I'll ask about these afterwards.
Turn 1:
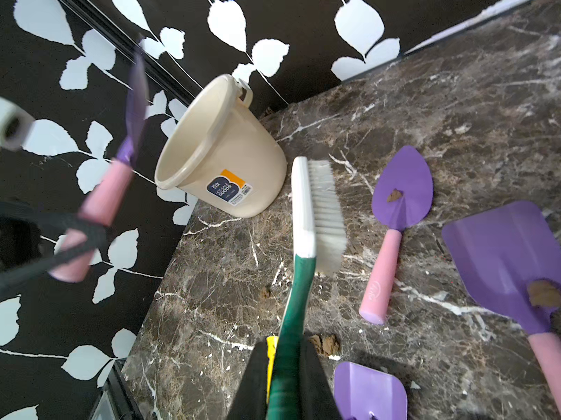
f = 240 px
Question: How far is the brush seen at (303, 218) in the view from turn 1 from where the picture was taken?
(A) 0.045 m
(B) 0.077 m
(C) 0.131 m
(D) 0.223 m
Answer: C

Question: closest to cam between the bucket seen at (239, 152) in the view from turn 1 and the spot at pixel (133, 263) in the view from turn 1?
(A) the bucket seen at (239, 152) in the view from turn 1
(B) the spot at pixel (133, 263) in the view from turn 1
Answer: A

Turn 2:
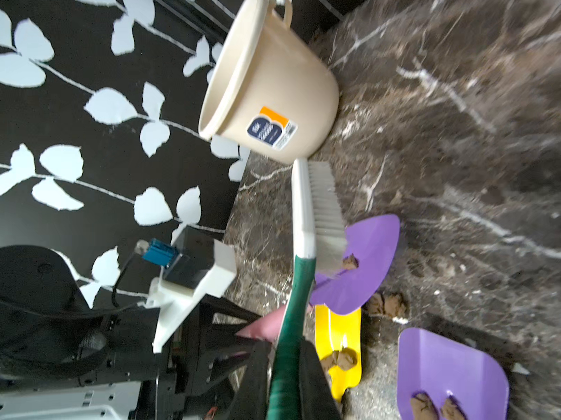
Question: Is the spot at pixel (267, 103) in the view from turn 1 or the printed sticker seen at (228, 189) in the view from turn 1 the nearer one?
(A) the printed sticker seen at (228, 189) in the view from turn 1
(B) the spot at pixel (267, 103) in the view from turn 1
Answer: A

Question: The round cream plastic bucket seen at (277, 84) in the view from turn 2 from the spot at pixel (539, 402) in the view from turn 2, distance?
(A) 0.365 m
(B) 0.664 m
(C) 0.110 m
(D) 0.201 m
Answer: A

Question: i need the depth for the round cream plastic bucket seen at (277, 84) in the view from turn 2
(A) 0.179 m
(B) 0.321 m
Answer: B

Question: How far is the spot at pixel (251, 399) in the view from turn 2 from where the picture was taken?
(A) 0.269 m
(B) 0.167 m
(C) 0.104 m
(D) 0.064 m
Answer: D

